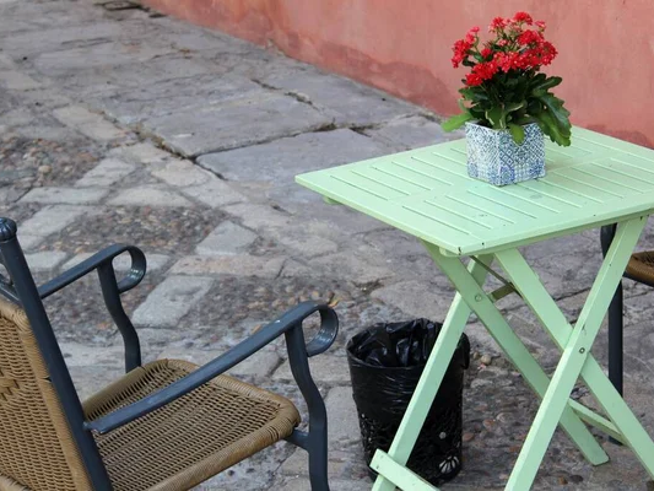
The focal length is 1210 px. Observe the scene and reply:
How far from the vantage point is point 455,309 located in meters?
2.84

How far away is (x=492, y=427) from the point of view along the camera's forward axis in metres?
3.28

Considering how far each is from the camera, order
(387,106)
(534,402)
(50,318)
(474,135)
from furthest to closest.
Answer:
(387,106) → (50,318) → (534,402) → (474,135)

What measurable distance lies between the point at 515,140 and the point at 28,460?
1.20 metres

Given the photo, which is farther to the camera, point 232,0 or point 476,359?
point 232,0

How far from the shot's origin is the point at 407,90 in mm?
6447

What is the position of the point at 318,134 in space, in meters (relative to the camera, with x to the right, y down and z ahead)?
(-0.04, -0.55, 6.04)

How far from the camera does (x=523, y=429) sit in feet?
10.7

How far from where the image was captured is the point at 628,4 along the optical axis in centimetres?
493

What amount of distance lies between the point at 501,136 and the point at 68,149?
3.79m

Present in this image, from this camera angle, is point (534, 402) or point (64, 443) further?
point (534, 402)

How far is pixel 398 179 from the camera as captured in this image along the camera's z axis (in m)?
2.78

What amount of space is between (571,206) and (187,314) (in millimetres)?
1921

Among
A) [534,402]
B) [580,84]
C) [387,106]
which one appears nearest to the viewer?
[534,402]

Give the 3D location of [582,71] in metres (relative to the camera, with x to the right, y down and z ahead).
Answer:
(1.10, -0.75, 5.24)

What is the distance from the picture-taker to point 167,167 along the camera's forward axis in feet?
18.7

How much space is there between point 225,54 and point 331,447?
4886 millimetres

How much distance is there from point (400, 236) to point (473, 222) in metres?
2.23

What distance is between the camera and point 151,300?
426 centimetres

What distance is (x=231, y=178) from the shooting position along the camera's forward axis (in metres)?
5.48

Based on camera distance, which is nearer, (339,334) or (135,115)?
(339,334)

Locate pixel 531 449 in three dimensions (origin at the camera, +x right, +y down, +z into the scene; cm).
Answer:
(43, 42, 252)

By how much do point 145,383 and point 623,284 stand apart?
198 cm
